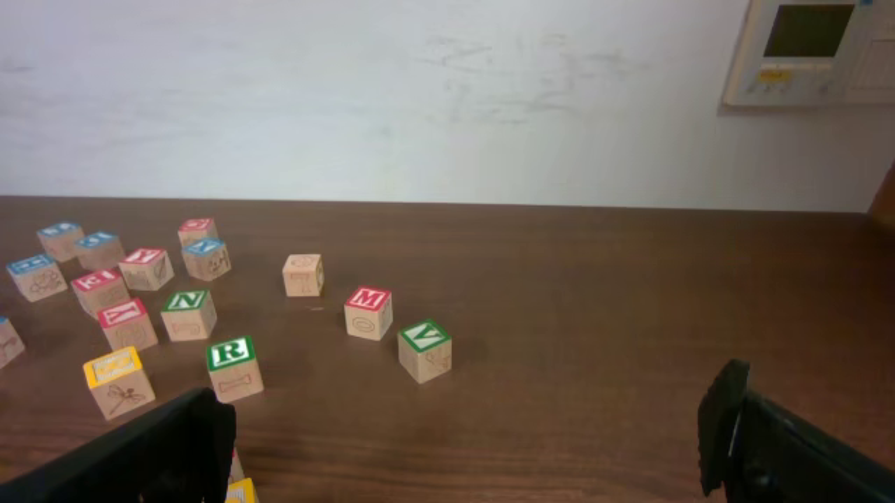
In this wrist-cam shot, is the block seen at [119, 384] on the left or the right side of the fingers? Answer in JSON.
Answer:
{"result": "left"}
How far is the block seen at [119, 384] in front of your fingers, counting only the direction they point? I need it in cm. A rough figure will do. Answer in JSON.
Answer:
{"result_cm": 16}
